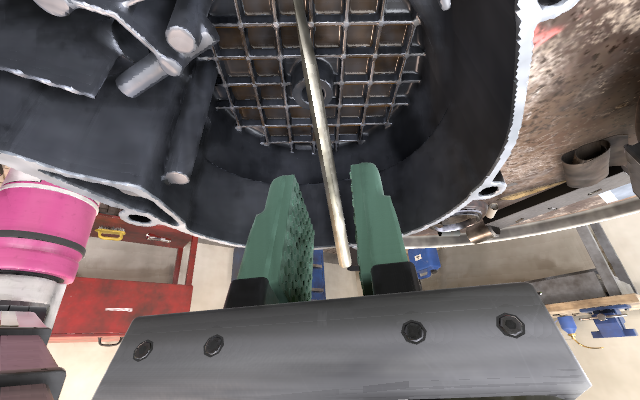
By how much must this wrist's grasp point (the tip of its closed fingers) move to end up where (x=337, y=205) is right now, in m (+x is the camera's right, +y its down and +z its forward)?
(0.004, 0.002, 0.015)

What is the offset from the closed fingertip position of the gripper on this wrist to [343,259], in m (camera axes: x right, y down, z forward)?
(0.008, 0.031, 0.023)

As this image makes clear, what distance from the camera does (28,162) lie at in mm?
90

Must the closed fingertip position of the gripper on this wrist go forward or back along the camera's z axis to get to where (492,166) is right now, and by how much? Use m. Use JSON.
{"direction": "back", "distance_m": 0.031}

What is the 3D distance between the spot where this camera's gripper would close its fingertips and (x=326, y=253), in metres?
3.262

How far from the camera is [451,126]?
0.127 metres

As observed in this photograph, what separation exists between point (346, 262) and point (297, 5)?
0.400 feet

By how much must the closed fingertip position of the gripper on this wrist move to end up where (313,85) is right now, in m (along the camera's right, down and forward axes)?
(-0.008, -0.052, -0.001)

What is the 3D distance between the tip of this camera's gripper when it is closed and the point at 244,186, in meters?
0.063

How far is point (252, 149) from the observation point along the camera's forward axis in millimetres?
193

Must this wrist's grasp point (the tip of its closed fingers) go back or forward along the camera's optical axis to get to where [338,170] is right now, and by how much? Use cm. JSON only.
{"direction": "forward", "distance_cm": 7.1}

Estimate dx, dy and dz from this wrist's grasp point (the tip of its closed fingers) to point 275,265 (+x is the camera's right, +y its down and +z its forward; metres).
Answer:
(-0.018, 0.019, -0.045)

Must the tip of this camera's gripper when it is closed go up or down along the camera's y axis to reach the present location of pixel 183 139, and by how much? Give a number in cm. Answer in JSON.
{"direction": "up", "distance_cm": 2.6}

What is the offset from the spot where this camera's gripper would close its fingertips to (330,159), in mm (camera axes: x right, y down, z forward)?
(0, -21, 9)

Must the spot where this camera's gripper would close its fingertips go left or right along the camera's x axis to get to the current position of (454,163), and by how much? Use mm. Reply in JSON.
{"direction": "right", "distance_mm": 54}

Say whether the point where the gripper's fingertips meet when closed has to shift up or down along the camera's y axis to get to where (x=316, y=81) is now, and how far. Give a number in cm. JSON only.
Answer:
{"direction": "up", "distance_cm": 5.4}

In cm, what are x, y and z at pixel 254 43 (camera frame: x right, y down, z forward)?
(-3.3, -7.8, 14.4)

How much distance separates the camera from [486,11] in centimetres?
7.2
